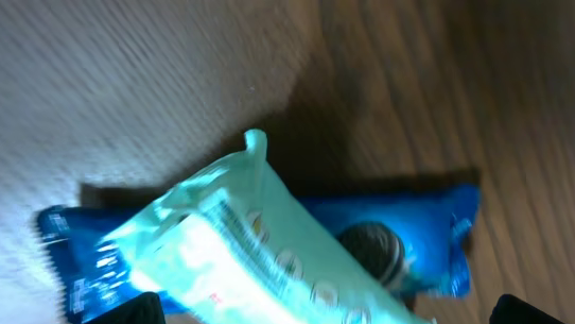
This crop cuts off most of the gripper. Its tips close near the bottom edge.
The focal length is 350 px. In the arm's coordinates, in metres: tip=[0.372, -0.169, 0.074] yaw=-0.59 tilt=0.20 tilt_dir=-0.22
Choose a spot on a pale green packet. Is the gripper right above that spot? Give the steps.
Pale green packet: at (224, 243)
Spot straight below the gripper: (304, 246)
Error right in the image ~ -0.027 m
Error up in the image ~ 0.008 m
Image right, in the arm's axes = (cos(yaw), sin(yaw)) = (cos(-0.59), sin(-0.59)) = (0.831, -0.556)
Image up, in the arm's axes = (-sin(yaw), cos(yaw)) = (0.556, 0.831)
Move = error right * image right + error up * image up = -0.027 * (0.831, -0.556) + 0.008 * (0.556, 0.831) = (-0.018, 0.022) m
New position = tip + move = (0.372, -0.169) + (-0.018, 0.022) = (0.354, -0.147) m
Length of the move = sqrt((-0.018)**2 + 0.022**2) = 0.028 m
Lined up (within 0.02 m)? 0.028 >= 0.02, so no
